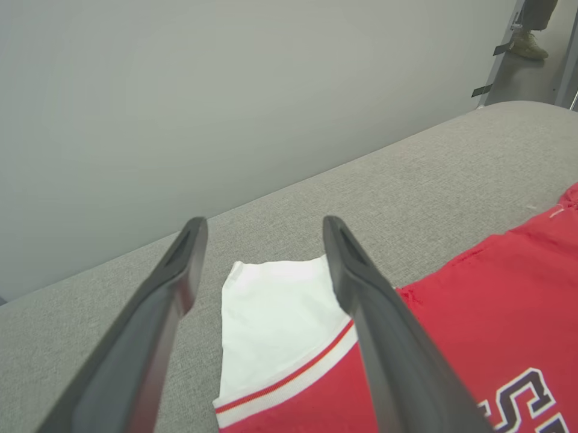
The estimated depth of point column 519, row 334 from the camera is 0.237 meters.
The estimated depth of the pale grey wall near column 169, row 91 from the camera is 0.416 meters.
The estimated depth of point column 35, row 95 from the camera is 0.341 meters.
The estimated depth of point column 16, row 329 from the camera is 0.257 meters.
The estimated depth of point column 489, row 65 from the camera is 0.697 meters.
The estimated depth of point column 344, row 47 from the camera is 0.500 meters.
